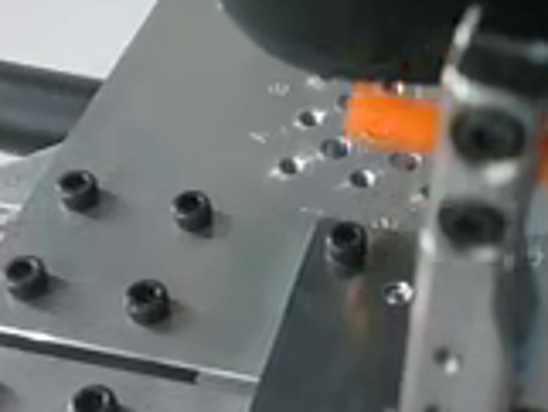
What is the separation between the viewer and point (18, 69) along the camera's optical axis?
1.222 ft

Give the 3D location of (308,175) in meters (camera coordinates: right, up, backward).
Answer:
(0.009, 0.008, -0.288)

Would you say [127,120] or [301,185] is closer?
[301,185]

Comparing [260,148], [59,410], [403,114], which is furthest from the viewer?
[260,148]

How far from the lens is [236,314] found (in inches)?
10.15

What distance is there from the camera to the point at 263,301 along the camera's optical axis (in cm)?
26.0

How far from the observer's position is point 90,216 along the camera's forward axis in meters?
0.283

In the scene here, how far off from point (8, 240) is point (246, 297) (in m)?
0.065

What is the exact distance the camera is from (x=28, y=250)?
0.906 feet

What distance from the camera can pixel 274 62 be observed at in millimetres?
320

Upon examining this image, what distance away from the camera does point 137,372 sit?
0.256m

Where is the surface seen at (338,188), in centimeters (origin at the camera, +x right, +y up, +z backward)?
(1.8, 0.5, -28.4)

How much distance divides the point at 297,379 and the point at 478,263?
182 millimetres

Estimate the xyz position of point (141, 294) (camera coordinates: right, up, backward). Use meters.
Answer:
(-0.032, -0.021, -0.261)

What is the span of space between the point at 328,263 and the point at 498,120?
0.208 metres

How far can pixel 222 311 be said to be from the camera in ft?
0.851

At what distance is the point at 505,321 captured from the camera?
64 millimetres

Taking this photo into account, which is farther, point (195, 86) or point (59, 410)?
point (195, 86)

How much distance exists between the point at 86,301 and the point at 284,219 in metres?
0.053

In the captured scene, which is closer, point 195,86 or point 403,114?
point 403,114

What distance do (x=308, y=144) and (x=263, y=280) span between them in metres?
0.050

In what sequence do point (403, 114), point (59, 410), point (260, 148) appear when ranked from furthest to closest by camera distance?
point (260, 148) > point (59, 410) > point (403, 114)
